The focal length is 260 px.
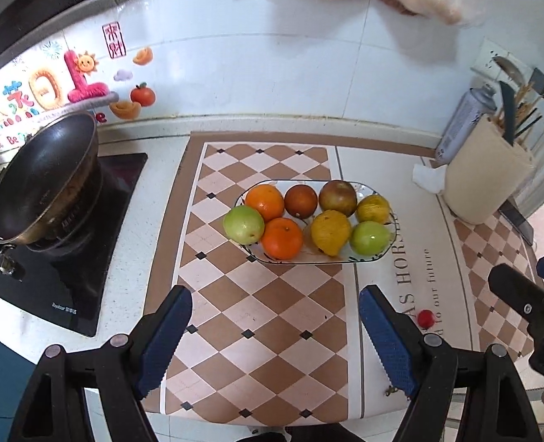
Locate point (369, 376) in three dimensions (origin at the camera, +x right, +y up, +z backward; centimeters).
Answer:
(14.2, -22.8, -30.3)

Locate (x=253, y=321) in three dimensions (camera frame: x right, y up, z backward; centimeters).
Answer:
(-2.7, -14.5, -34.9)

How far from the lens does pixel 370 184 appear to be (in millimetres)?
486

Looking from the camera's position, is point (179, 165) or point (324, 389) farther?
point (179, 165)

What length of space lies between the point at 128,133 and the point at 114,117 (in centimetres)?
5.8

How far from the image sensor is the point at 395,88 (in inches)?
17.33

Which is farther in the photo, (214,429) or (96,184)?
(214,429)

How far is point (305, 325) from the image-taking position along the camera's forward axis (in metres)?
0.348

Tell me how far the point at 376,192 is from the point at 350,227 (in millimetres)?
116

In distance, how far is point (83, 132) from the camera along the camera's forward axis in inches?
14.78

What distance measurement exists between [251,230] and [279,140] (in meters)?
0.276

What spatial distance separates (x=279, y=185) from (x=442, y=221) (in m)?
0.344

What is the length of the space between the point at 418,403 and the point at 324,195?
1.218ft

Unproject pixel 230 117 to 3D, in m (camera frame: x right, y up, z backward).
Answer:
(-0.090, 0.226, -0.521)

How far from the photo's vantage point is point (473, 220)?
1.395ft

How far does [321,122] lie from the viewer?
52.4 centimetres

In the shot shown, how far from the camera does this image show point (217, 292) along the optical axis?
370 mm

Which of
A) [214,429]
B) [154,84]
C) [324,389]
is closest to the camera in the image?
[324,389]

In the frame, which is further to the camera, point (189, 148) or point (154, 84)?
point (189, 148)

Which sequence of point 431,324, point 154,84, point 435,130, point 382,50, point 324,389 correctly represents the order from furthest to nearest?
point 435,130 → point 154,84 → point 382,50 → point 431,324 → point 324,389

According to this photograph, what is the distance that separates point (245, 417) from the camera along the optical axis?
27.4 centimetres

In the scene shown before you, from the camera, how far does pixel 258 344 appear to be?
0.331 m

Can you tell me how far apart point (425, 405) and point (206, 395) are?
33.8cm
